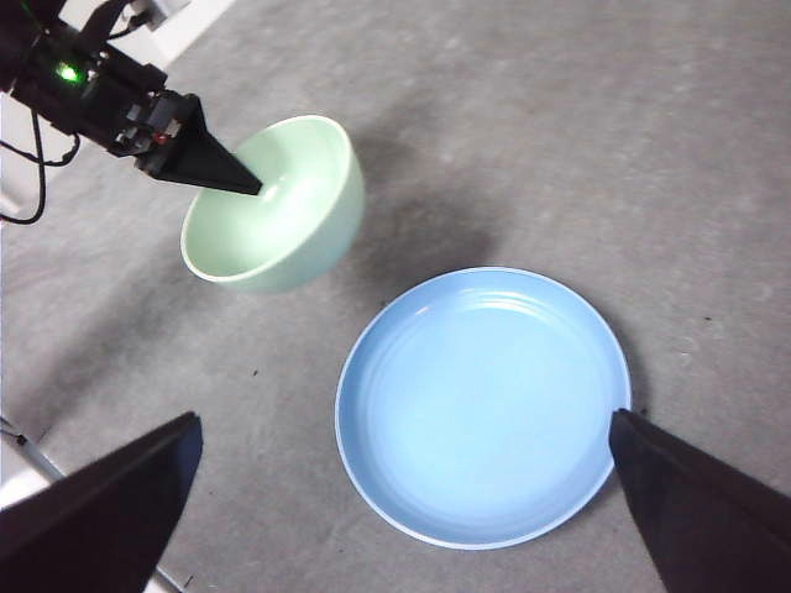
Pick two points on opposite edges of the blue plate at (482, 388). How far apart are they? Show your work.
Real size: about 19.8 cm
Opposite edges: (442, 544), (518, 271)
Apparent size = sqrt((518 - 442)^2 + (544 - 271)^2) = 283 px
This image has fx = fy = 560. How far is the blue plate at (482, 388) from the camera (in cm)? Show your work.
Depth = focal length * real size / apparent size = 560 * 19.8 / 283 = 39.2 cm
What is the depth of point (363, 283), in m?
0.49
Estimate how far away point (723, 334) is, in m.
0.37
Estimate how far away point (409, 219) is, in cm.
51.3
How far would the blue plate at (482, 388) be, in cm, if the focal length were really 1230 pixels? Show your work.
Depth = focal length * real size / apparent size = 1230 * 19.8 / 283 = 86.1 cm
